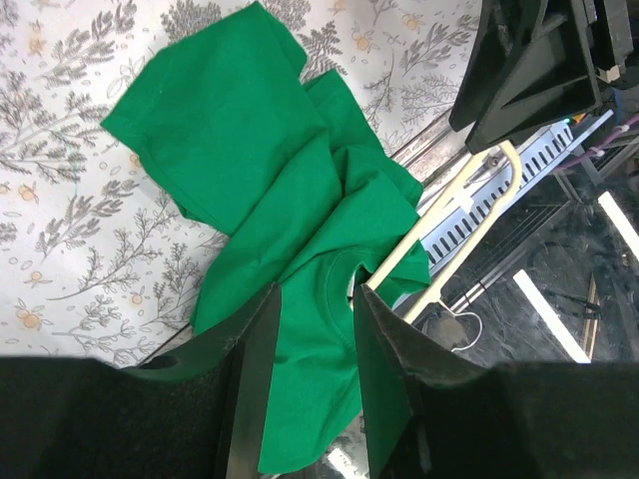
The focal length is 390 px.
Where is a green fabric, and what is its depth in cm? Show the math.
Location: (270, 159)
Edges: (211, 267), (409, 174)
Apparent span = √((409 − 211)² + (267 − 174)²) = 219 px
Real span ≈ 21.5 cm
Distance from the camera = focal length × real span / apparent span = 390 × 21.5 / 219 = 38.3 cm
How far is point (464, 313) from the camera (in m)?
0.439
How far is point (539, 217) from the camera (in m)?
0.450
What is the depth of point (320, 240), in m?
0.349
